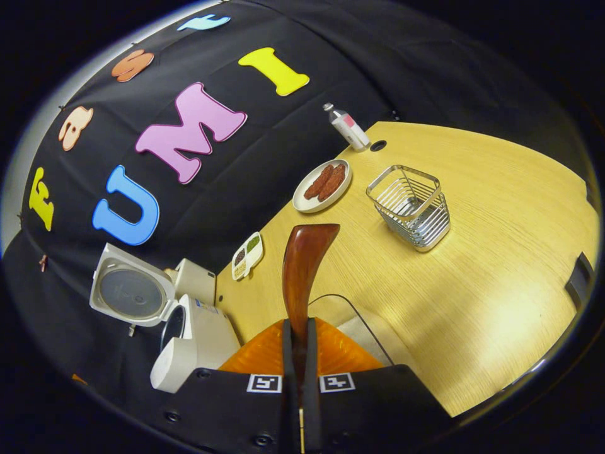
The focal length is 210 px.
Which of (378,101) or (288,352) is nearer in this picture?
(288,352)

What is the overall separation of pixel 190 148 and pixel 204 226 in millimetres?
350

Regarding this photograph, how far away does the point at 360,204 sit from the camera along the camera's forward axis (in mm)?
427

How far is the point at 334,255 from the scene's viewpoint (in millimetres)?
385

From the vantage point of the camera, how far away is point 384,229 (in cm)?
33.7

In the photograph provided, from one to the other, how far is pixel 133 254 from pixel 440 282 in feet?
3.370

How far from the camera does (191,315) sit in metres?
0.324

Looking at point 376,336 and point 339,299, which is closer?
point 376,336

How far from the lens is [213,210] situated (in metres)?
0.719

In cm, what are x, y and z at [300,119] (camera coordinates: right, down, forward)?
(-0.6, -46.5, 67.1)

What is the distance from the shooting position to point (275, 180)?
74.5 cm

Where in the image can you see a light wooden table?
[493, 252]

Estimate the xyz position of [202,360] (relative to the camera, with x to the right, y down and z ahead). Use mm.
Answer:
(-164, 250, 230)

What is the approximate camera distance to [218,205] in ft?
2.355

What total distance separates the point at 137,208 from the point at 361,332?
0.856m

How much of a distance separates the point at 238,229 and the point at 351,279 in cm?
58.1

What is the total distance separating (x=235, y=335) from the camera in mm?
367

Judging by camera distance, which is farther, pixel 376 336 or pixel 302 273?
pixel 376 336
